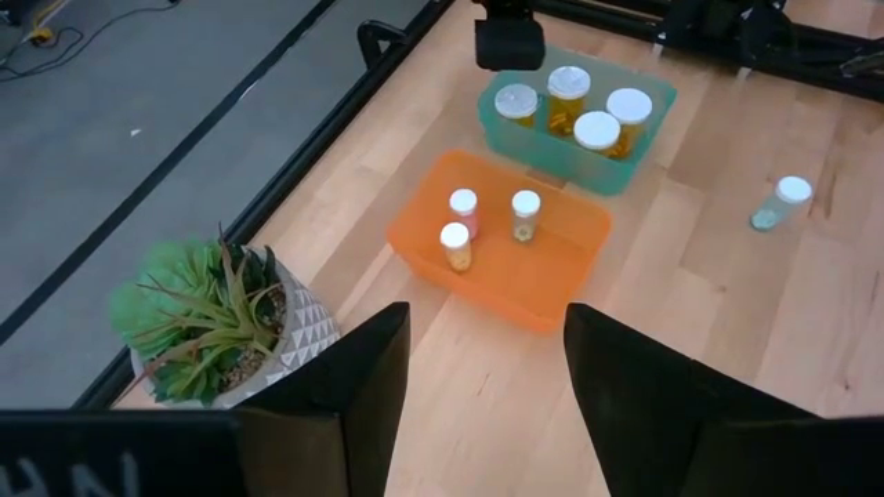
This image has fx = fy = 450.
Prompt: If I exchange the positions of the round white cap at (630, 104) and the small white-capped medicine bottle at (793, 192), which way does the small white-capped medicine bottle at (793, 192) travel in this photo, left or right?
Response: left

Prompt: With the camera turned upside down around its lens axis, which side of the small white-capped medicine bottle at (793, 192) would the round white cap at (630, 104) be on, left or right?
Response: right

